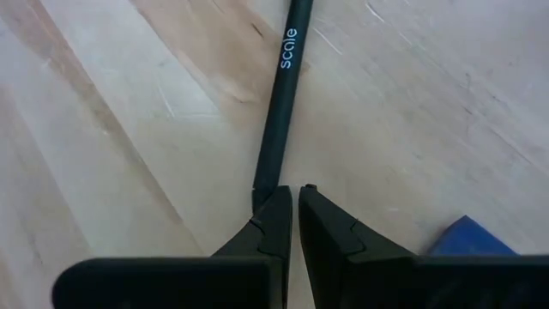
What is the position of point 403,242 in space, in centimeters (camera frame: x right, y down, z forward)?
(4.7, 3.2, 10.0)

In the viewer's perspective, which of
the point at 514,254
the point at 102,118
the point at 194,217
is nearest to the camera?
the point at 514,254

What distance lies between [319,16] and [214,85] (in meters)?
0.057

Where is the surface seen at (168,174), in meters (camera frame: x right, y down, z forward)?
(-0.048, 0.010, 0.127)

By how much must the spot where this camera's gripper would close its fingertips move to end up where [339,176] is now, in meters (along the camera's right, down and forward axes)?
(0.015, -0.009, 0.000)

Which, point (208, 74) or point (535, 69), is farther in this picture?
point (208, 74)

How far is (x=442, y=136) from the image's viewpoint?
0.103 meters

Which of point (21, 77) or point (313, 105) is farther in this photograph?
point (21, 77)

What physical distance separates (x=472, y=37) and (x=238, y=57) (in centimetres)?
9.5

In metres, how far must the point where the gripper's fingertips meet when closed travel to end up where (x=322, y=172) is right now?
0.014

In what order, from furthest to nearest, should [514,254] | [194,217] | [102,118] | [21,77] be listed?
[21,77]
[102,118]
[194,217]
[514,254]

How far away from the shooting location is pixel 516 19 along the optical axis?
0.104 metres

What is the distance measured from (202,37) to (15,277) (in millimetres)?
151

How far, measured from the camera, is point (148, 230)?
0.409 feet

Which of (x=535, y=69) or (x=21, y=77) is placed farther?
(x=21, y=77)

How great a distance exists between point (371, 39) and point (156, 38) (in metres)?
0.106

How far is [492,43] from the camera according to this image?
0.104m

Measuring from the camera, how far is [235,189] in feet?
0.388

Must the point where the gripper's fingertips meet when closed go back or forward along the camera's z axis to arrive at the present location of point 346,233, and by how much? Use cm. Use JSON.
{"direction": "back", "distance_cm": 4.0}

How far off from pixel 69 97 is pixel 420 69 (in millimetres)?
174

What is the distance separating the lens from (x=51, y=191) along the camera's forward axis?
14.2 centimetres

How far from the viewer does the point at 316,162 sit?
0.368ft

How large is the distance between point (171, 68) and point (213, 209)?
0.239ft

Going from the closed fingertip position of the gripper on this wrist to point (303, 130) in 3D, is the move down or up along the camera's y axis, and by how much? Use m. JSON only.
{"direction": "up", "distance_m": 0.028}

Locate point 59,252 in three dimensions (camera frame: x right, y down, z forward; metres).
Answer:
(-0.104, 0.049, 0.134)

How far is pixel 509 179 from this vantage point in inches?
3.75

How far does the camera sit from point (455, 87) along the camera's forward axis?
0.105m
